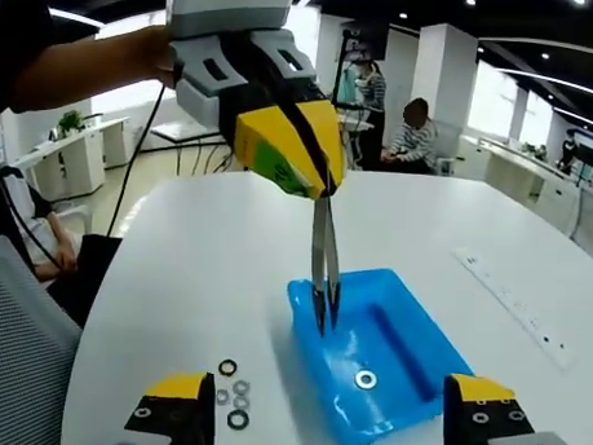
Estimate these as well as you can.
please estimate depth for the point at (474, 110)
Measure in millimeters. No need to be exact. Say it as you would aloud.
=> Three thousand eight hundred nine millimetres.
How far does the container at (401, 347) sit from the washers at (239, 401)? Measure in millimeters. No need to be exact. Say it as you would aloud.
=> One hundred seventy-one millimetres.
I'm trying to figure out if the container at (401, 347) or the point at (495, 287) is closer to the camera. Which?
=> The container at (401, 347).
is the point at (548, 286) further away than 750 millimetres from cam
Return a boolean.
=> False
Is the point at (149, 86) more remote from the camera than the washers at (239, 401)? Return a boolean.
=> True
